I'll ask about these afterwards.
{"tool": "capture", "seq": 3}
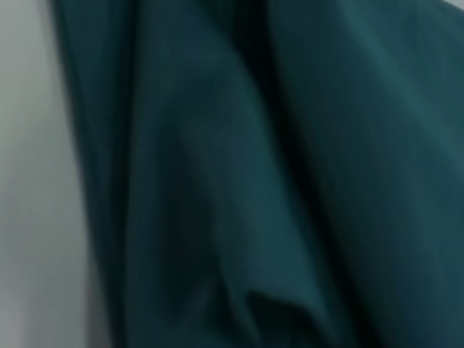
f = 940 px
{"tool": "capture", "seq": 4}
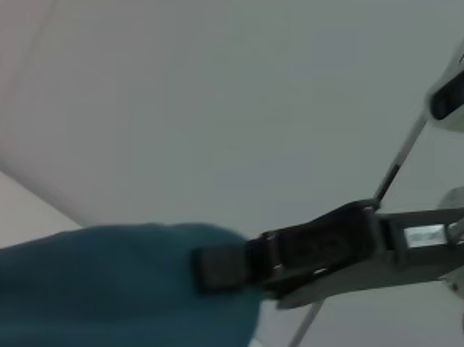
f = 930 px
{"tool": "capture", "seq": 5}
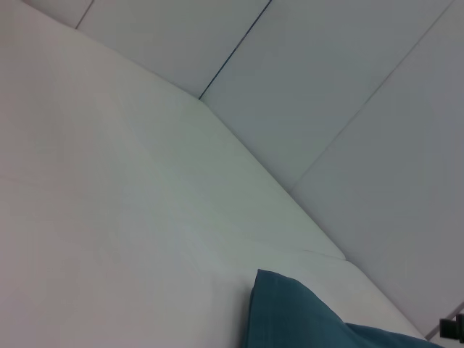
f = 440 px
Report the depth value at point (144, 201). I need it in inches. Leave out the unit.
18.2
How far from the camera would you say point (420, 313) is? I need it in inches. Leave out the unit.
30.4
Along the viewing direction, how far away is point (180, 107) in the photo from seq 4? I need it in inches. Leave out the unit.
36.3
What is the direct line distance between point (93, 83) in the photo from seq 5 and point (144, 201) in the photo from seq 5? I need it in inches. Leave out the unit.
11.9
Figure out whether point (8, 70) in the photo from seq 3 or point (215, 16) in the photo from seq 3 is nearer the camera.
point (8, 70) in the photo from seq 3
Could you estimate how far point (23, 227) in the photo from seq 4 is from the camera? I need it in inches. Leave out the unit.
32.8
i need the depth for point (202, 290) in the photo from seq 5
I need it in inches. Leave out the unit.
15.4
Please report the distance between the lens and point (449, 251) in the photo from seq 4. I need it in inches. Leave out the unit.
18.2
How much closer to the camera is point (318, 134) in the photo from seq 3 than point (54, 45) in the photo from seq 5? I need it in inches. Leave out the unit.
18.3
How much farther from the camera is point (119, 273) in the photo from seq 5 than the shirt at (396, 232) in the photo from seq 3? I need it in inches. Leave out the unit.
3.9
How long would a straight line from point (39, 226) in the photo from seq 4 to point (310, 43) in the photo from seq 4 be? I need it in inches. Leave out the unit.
11.8
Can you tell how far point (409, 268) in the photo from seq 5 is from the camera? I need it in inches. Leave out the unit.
31.6
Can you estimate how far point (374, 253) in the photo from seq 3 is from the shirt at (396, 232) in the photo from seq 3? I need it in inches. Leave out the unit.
0.3
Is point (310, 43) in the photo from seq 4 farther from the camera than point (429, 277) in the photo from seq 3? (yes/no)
yes
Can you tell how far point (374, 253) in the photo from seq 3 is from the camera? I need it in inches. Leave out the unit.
9.0
